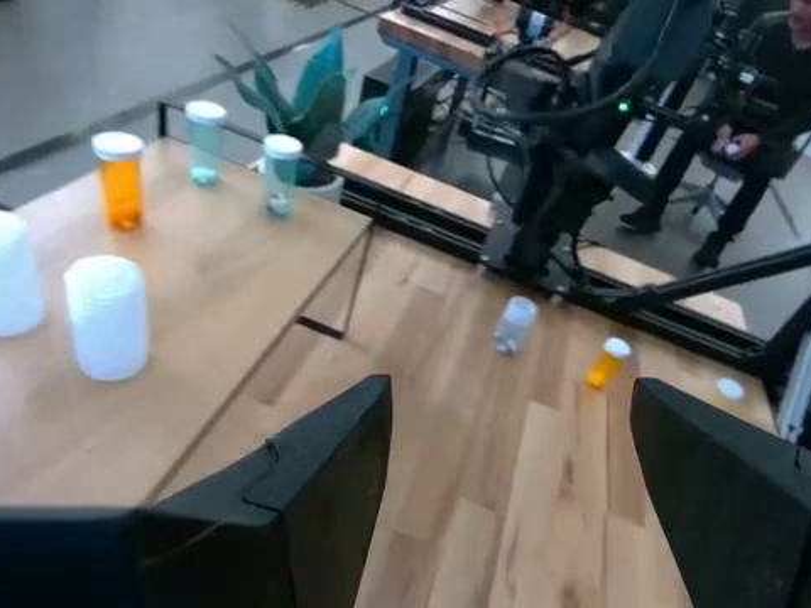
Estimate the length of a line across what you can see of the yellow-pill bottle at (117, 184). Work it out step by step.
Physical span ≈ 6.5 cm
Endpoints: (117, 132), (117, 228)
Span in the image = 228 - 132 = 96 px
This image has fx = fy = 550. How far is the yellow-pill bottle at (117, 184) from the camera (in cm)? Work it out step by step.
Distance = focal length × physical span / span in the image = 550 × 6.5 / 96 = 37.2 cm
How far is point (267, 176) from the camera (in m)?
0.422
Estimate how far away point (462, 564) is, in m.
0.428
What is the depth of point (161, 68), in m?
2.759
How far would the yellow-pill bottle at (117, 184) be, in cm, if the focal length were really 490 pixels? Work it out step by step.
Distance = focal length × physical span / span in the image = 490 × 6.5 / 96 = 33.2 cm
